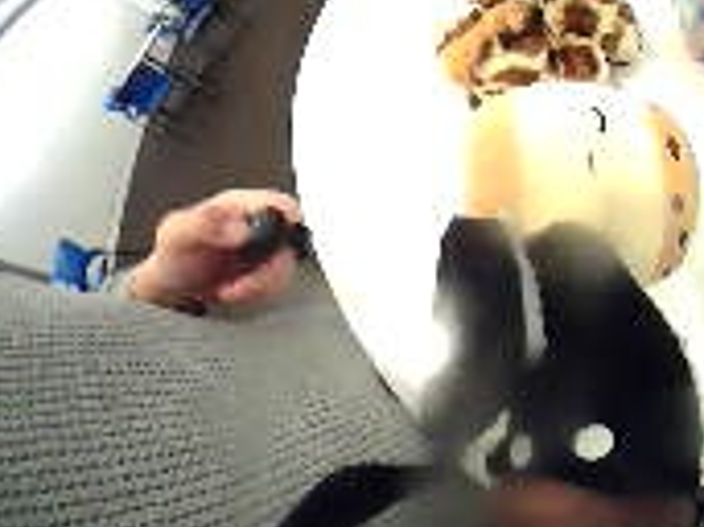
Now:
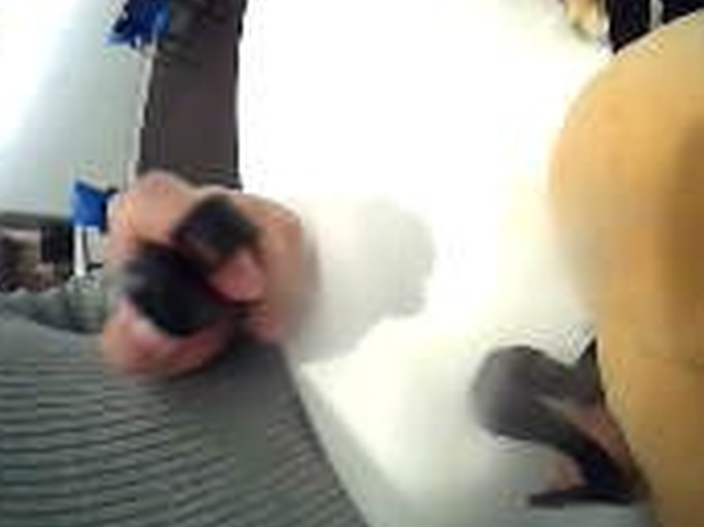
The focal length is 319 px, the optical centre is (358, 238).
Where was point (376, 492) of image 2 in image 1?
[407, 357]
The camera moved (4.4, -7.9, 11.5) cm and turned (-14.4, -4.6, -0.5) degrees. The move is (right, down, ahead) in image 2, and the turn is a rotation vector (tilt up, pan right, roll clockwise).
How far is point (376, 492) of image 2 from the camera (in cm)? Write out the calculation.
In image 1: (407, 357)
Lens distortion: too large to triangulate
Estimated depth ≈ 11.3 cm
